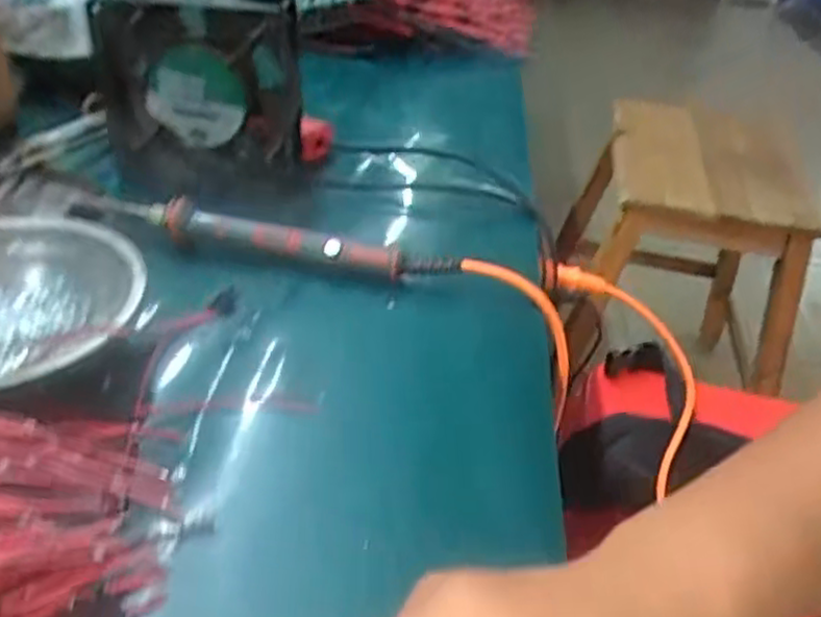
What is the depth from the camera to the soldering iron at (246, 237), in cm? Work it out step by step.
Edges: (81, 196), (438, 274)
True size across the line of sight ≈ 21.0 cm
Apparent size = √((438 - 81)² + (274 - 196)²) = 365 px
Focal length ≈ 770 px
Depth = focal length · true size / apparent size = 770 · 21.0 / 365 = 44.3 cm
